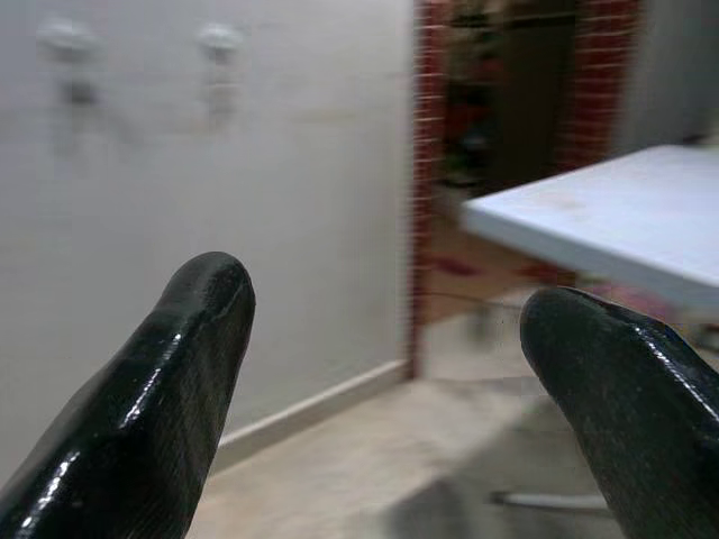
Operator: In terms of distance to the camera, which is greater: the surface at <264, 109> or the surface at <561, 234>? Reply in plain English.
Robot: Seen from the camera, of the surface at <264, 109> and the surface at <561, 234> the further one is the surface at <264, 109>.
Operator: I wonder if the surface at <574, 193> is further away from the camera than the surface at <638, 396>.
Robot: yes
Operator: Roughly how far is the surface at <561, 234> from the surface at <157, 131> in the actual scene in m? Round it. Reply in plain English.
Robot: The distance of the surface at <561, 234> from the surface at <157, 131> is about 0.70 m.
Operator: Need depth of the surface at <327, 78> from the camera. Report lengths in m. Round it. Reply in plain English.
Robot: The distance from the camera to the surface at <327, 78> is 0.96 m.
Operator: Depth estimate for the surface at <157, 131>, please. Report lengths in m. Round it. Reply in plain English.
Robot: From the lens, the surface at <157, 131> is about 0.83 m away.
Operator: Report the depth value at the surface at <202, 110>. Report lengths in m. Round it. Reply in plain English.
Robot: The range from the camera to the surface at <202, 110> is 0.85 m.
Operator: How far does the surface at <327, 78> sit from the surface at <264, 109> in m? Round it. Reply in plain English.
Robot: A string stretched from the surface at <264, 109> to the surface at <327, 78> would measure 0.16 m.
